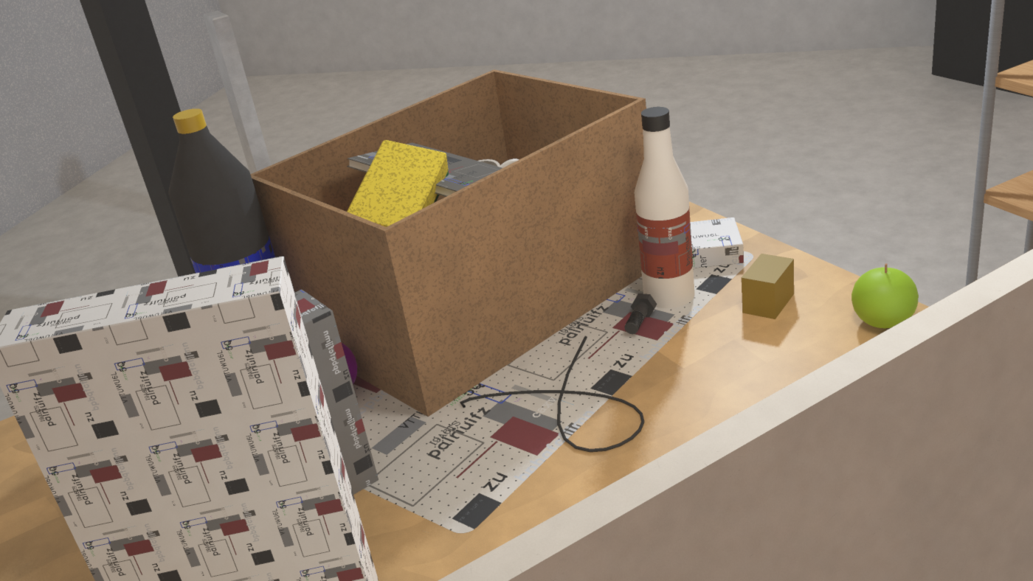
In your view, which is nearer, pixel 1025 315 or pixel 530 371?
pixel 1025 315

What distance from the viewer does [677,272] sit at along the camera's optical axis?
1.149 meters

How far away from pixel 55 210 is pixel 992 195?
3166 millimetres

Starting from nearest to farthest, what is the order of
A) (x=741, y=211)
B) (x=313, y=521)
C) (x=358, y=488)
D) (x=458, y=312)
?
(x=313, y=521)
(x=358, y=488)
(x=458, y=312)
(x=741, y=211)

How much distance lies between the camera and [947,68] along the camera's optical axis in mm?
3546

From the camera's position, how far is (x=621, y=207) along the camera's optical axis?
1.179 meters

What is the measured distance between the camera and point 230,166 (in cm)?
106.4

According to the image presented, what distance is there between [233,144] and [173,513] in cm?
350.2

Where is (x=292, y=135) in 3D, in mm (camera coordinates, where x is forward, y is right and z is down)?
(4034, -899, -623)

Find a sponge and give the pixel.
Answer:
[399, 183]

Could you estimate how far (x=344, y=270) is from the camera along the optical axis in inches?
41.21

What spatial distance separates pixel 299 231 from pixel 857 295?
1.964ft

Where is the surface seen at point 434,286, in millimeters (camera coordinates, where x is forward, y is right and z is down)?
(1010, -82, -4)

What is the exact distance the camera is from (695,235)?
125.9 cm

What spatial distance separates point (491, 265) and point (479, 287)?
0.083 feet

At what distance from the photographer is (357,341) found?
3.607 feet

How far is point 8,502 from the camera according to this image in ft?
3.381

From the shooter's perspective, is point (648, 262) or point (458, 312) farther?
point (648, 262)
